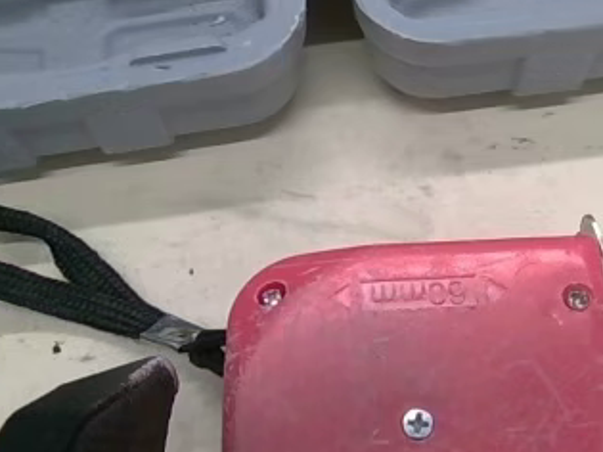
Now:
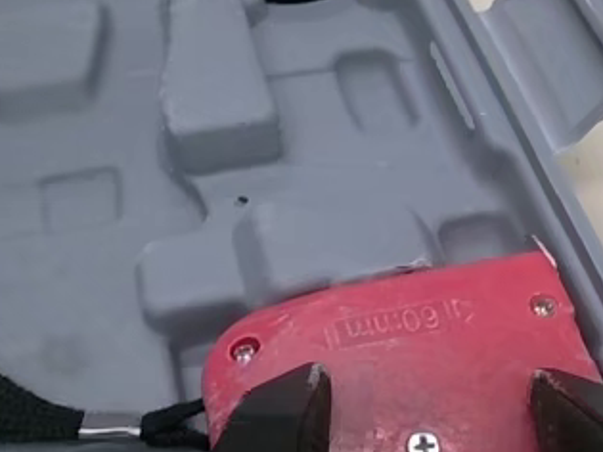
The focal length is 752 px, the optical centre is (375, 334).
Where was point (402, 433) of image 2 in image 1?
moved
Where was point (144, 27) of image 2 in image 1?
out of view
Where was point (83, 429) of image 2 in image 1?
moved
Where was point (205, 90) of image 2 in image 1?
out of view
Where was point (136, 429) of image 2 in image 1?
moved
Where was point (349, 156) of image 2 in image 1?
out of view
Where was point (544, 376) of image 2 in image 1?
on the gripper
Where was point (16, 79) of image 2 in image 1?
out of view
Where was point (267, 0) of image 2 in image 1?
out of view
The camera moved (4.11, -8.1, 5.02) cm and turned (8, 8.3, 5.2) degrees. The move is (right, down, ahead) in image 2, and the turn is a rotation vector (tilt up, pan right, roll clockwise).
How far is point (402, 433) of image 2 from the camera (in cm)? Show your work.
Same point in image 1: it moved, so can't triangulate
Depth ≈ 10.3 cm
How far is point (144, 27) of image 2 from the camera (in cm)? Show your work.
Same point in image 1: out of view, so can't triangulate
Depth ≈ 16.6 cm
